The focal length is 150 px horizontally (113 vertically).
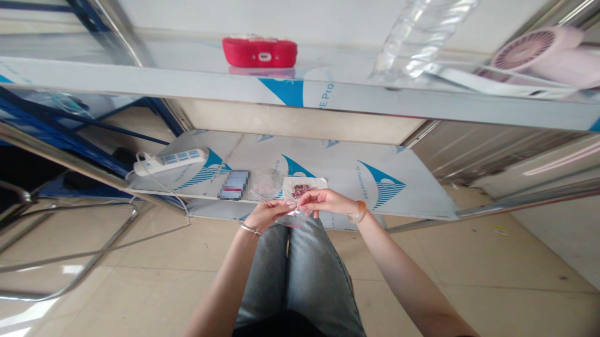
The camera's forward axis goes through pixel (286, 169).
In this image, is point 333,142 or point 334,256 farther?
point 333,142

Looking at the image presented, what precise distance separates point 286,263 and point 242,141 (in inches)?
26.53

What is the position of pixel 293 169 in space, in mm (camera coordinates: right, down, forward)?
(28, -2, 629)

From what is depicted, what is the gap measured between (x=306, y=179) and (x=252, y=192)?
0.21 m

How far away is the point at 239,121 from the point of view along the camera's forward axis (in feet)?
2.50

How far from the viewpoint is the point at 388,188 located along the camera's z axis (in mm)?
569

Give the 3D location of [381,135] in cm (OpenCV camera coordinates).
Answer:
(47.0, -22.6, 74.0)

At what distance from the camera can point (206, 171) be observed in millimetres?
596

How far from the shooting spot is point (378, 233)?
10.87 inches

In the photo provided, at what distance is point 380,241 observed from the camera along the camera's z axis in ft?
0.89

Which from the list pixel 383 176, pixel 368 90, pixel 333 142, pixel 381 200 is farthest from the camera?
pixel 333 142

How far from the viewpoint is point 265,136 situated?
801 mm

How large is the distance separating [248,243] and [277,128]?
69.1 centimetres

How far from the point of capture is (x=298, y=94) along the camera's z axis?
16.2 cm

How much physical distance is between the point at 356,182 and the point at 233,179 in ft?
1.57

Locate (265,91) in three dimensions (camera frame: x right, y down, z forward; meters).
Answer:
(-0.023, -0.113, 0.162)

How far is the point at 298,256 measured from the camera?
0.40 meters

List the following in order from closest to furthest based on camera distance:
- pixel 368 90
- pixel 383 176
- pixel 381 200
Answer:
pixel 368 90, pixel 381 200, pixel 383 176

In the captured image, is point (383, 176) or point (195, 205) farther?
point (195, 205)

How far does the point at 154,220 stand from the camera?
0.91 meters

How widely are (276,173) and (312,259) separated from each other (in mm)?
376

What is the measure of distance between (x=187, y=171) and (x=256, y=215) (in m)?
0.44

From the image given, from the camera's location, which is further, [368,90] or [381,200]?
[381,200]
